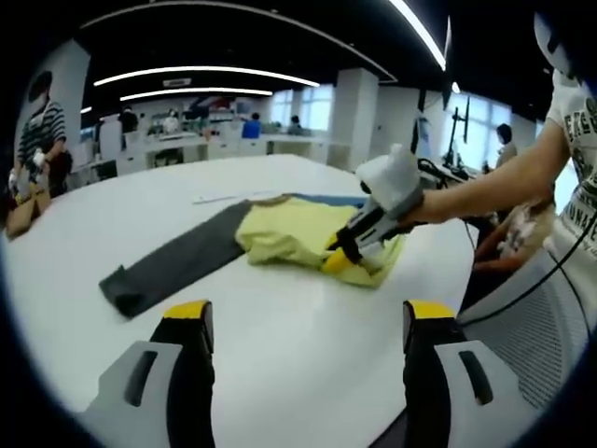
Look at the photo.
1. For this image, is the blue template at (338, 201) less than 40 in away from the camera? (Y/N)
Y
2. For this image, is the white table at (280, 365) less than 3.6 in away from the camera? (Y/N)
N
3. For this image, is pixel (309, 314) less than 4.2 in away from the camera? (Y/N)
N
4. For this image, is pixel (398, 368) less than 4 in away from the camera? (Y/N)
N
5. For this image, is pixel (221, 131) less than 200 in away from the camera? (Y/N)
Y
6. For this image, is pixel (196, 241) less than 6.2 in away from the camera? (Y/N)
N
